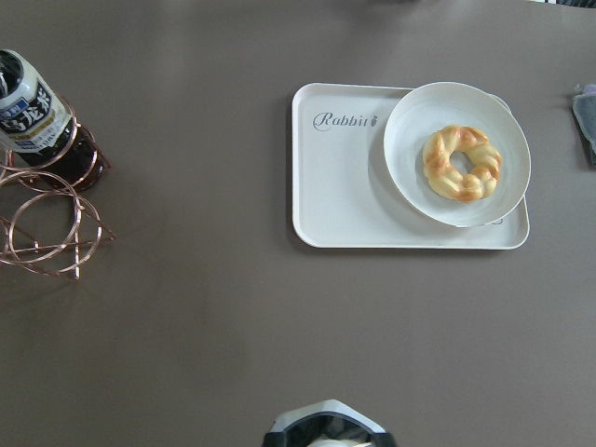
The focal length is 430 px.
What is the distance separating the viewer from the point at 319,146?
55.3 centimetres

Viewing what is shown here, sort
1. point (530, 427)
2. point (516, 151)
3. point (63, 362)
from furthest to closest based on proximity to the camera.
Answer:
point (516, 151)
point (530, 427)
point (63, 362)

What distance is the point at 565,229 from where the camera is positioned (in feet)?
1.879

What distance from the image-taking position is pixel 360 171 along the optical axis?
1.809 ft

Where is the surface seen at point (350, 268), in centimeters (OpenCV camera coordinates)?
(6.2, 5.1, 51.9)

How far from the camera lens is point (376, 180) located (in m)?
0.551

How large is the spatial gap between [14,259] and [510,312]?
22.72 inches

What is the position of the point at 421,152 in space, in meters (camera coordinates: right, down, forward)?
(0.161, -0.096, 0.566)

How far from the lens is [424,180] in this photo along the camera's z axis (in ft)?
1.823

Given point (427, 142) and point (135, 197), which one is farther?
point (427, 142)

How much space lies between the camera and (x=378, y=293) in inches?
20.30

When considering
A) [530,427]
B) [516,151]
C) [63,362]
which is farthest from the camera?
[516,151]

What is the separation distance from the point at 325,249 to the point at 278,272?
0.063m

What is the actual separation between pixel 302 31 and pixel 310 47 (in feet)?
0.093

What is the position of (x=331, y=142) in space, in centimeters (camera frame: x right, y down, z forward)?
(4.3, -10.8, 55.7)

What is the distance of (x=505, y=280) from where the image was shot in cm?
54.2

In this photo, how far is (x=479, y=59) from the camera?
2.051ft

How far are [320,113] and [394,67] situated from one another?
0.132 metres

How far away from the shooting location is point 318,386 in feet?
1.572

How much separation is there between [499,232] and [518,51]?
0.286m

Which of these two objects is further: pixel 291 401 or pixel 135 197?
pixel 135 197

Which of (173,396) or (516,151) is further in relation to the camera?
(516,151)

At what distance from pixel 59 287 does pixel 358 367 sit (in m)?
0.342
